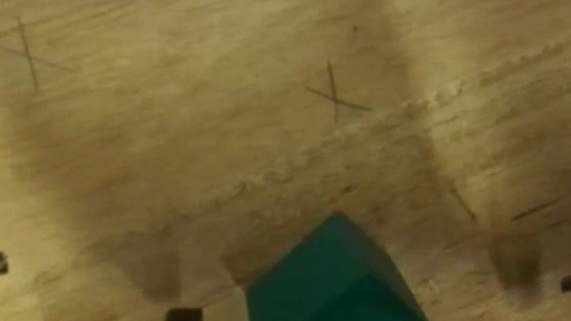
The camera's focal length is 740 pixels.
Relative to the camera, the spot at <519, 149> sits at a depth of 180 millimeters.
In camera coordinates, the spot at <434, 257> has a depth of 186 millimeters.
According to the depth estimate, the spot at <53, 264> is 175 millimeters from the camera.
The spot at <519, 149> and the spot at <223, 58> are 74 millimeters apart.
